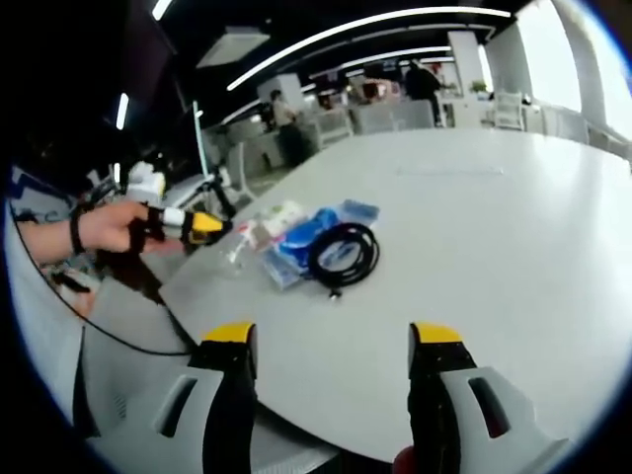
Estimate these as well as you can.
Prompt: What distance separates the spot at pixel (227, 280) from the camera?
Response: 354 millimetres, roughly.

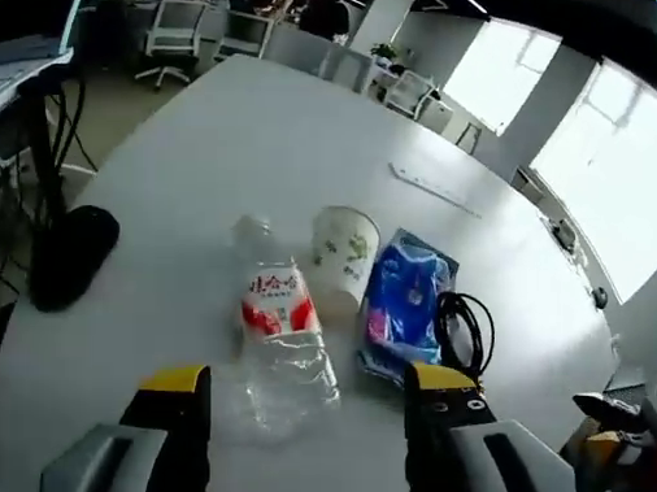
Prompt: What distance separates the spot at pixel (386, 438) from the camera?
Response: 181 millimetres, roughly.

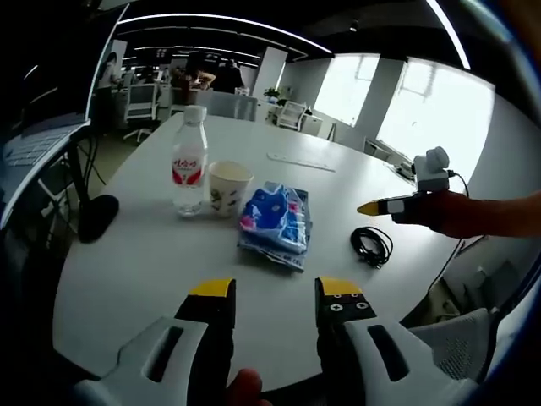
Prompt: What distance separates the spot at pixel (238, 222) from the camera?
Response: 303 millimetres, roughly.

